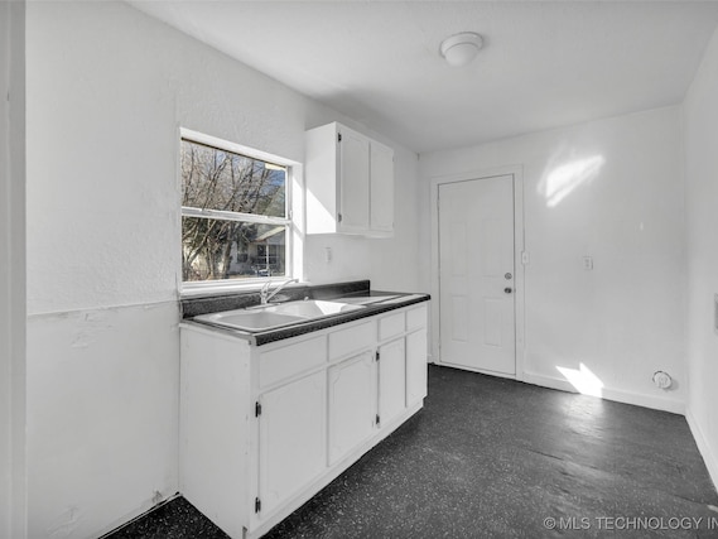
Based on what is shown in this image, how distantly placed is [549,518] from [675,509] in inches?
24.7

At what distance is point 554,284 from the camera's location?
3145 mm

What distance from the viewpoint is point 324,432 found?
1821mm

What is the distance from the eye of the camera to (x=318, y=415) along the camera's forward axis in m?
1.78

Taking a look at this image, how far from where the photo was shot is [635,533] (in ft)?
4.92

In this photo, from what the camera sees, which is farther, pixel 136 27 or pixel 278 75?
pixel 278 75

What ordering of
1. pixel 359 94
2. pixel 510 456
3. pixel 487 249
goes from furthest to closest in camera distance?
pixel 487 249
pixel 359 94
pixel 510 456

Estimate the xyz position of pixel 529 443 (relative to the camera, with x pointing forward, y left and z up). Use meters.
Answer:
(2.23, -1.09, -1.12)

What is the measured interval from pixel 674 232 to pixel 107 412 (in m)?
3.76

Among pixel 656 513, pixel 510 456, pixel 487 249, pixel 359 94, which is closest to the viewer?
pixel 656 513

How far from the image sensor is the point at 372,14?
168cm

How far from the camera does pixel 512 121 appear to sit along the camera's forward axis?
2.96 meters

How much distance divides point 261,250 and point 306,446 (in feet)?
4.06

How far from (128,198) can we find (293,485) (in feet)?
4.99

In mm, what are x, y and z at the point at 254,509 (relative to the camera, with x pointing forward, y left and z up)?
(1482, 431, -993)

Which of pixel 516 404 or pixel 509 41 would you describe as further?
pixel 516 404

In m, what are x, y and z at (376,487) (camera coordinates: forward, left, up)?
(1.85, -0.10, -1.14)

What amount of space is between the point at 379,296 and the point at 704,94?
235 centimetres

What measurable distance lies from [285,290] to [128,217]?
0.98 metres

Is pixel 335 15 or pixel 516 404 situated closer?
pixel 335 15

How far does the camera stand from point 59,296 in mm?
1468

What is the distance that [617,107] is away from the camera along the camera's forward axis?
266 cm

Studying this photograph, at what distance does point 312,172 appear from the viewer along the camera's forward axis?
2488mm
